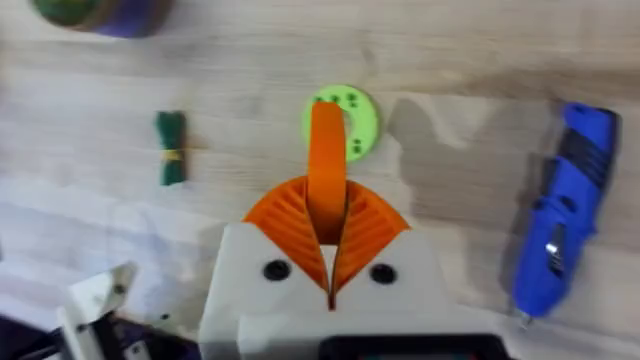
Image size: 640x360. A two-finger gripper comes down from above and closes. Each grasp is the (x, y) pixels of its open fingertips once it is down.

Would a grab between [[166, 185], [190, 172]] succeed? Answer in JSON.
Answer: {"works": true}

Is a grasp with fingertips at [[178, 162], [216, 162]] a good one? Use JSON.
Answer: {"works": false, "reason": "finger_hits_object"}

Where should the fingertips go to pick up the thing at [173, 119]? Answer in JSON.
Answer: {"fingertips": [[158, 147], [194, 146]]}

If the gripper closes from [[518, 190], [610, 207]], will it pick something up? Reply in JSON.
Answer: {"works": true}

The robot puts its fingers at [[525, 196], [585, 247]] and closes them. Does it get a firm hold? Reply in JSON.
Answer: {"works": true}

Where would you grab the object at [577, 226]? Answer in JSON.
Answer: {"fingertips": [[517, 203], [605, 221]]}

